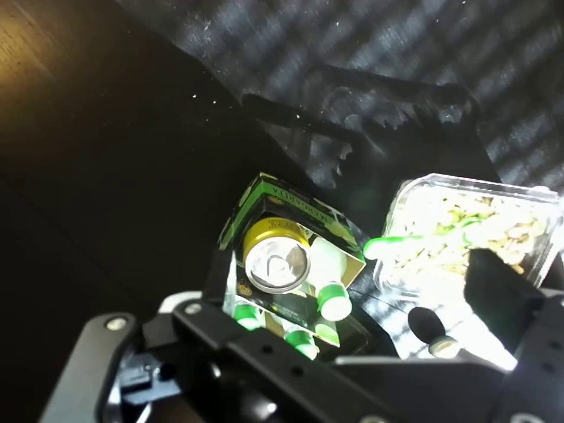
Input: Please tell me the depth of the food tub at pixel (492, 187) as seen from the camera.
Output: ~0.437 metres
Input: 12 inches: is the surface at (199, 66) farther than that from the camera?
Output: yes
